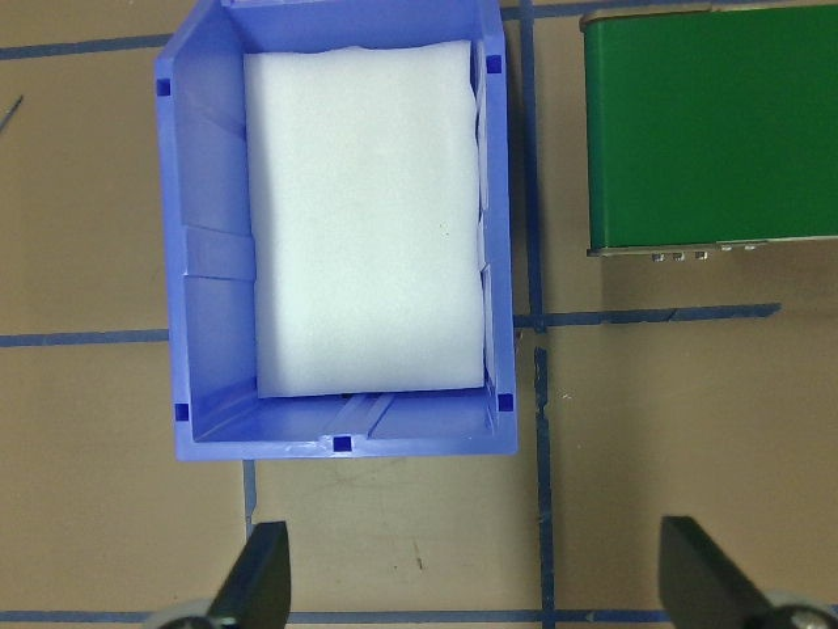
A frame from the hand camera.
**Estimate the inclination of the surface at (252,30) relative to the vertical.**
25°

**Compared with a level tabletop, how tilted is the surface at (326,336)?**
3°

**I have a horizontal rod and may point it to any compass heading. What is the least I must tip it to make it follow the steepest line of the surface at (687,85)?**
0°

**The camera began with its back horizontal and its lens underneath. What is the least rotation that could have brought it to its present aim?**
6°

